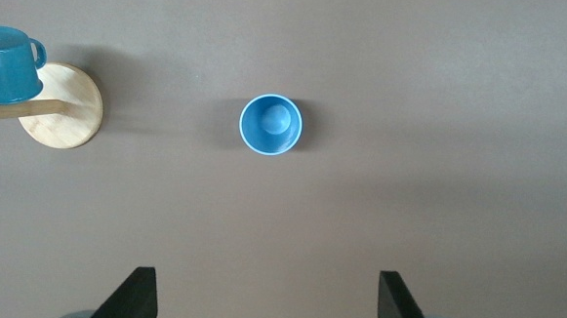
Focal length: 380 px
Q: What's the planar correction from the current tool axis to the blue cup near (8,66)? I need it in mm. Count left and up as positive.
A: (+313, +133)
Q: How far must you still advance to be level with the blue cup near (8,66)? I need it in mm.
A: 274
